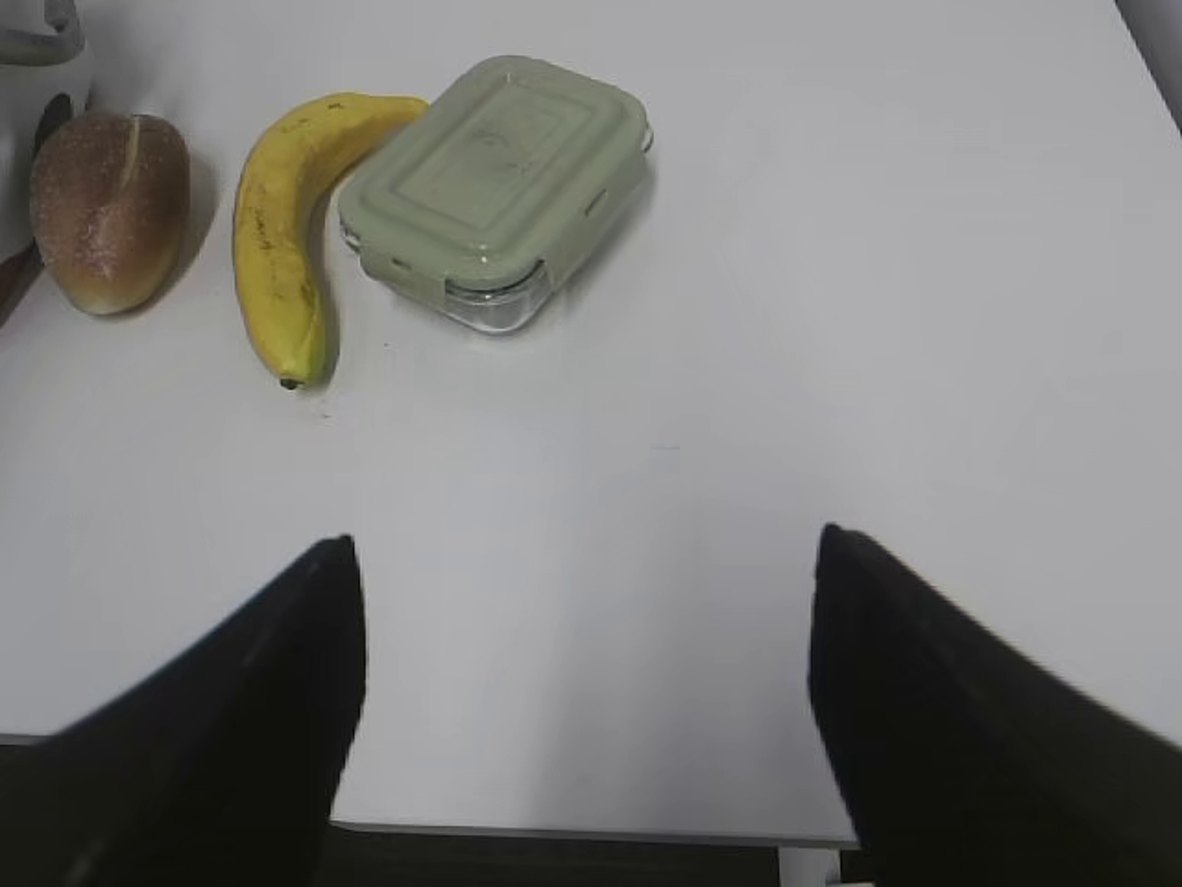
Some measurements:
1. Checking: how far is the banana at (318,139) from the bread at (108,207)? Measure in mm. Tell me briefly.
Going straight from the banana at (318,139) to the bread at (108,207) covers 106 millimeters.
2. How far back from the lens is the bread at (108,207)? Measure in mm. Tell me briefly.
Along the camera's viewing axis, the bread at (108,207) is 413 millimeters out.
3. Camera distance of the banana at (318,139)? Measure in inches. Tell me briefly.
Along the camera's viewing axis, the banana at (318,139) is 18.3 inches out.
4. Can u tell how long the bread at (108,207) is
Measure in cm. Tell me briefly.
At full length, the bread at (108,207) measures close to 9.5 centimeters.
